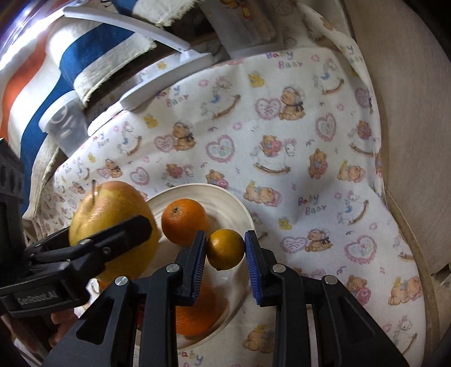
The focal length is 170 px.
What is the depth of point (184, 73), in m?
0.17
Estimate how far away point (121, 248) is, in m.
0.08
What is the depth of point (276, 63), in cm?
14.1
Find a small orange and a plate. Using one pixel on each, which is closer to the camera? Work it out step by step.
Small orange: pixel (225, 248), depth ≈ 10.7 cm
Plate: pixel (242, 214), depth ≈ 16.1 cm
Depths: 10.7 < 16.1
Closer: small orange
